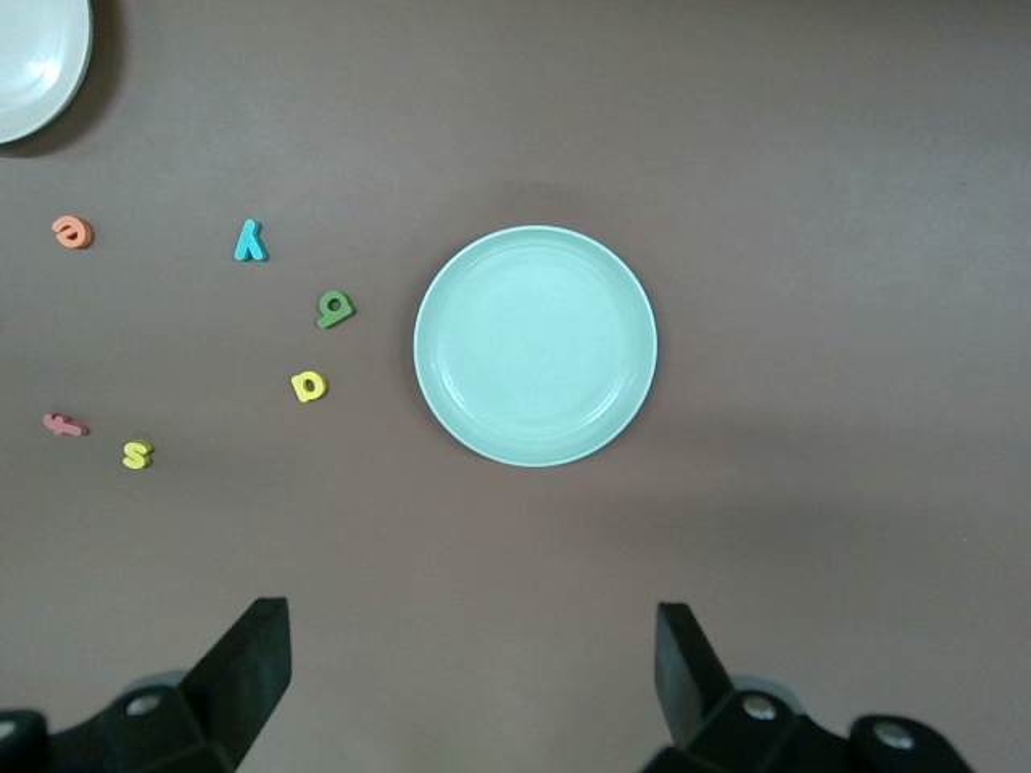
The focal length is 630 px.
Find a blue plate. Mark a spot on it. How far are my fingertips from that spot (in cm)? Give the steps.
Where the fingertips would meet: pixel (478, 616), depth ≈ 16.4 cm
Blue plate: pixel (535, 326), depth ≈ 52.7 cm
Forward = object depth - fingertip depth = 52.7 - 16.4 = 36.3 cm
Right of the fingertips ≈ 2.4 cm
Down from the fingertips ≈ -11.3 cm
Straight-line distance = sqrt(forward^2 + right^2 + down^2) = sqrt(36.3^2 + 2.4^2 + (-11.3)^2) = 38.1 cm
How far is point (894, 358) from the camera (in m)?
0.536
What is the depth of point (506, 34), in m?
0.489
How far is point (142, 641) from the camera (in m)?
0.591
